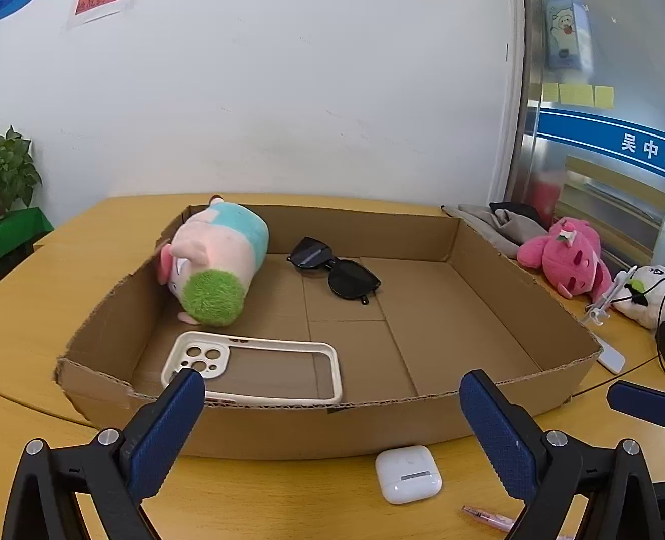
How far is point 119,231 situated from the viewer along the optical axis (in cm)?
53.8

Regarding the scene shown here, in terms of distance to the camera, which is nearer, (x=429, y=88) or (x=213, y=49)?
(x=213, y=49)

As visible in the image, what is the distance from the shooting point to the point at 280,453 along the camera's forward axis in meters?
0.173

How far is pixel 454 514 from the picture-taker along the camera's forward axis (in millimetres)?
150

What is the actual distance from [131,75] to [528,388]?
1.096 m

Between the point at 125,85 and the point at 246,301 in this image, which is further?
the point at 125,85

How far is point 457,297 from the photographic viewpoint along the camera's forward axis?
41.5 cm

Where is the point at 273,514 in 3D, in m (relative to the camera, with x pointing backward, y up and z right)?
(-0.148, -0.155, -0.037)

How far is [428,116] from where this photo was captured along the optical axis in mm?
836

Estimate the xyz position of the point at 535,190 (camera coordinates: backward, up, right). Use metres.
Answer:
(-0.902, 0.290, 0.722)

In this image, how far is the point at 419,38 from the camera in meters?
0.712

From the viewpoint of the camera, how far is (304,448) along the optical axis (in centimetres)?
17.0

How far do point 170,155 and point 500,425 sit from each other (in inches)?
38.00

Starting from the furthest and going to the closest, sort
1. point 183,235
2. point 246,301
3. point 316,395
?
1. point 246,301
2. point 183,235
3. point 316,395

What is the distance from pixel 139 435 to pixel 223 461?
15.1cm

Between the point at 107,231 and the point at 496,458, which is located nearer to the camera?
the point at 496,458

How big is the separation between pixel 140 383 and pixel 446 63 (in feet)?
3.465

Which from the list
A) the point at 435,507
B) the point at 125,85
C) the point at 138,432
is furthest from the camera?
the point at 125,85

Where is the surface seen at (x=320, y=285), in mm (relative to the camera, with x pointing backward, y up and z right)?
(-406, -21, -16)

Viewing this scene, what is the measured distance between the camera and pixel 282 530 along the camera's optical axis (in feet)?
0.453

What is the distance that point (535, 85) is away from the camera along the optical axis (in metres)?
0.768

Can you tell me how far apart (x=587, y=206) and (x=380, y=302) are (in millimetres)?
798

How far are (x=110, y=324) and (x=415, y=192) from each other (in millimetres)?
919
